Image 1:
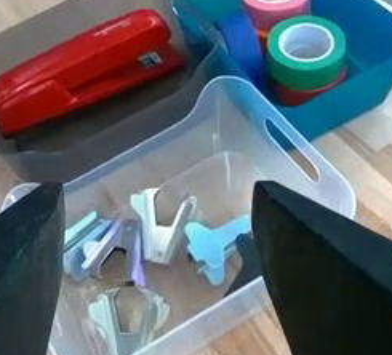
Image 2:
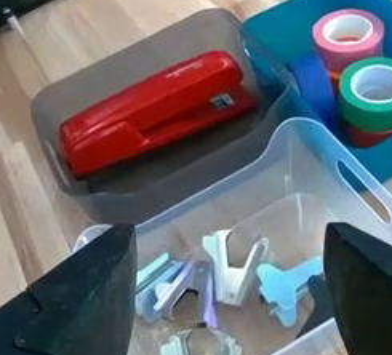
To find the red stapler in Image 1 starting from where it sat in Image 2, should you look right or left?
Left
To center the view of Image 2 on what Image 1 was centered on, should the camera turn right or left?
Right
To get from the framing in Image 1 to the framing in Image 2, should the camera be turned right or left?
Left
